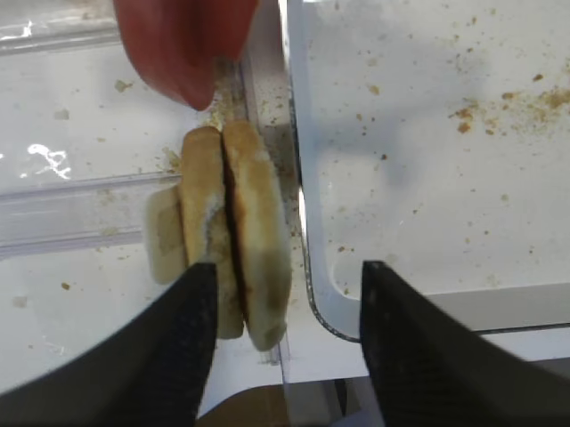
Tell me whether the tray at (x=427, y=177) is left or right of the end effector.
Right.
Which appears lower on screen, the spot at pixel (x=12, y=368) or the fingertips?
The spot at pixel (x=12, y=368).
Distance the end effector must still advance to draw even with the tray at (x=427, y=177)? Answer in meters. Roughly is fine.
Approximately 0.11 m.
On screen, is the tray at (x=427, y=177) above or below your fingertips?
Above.
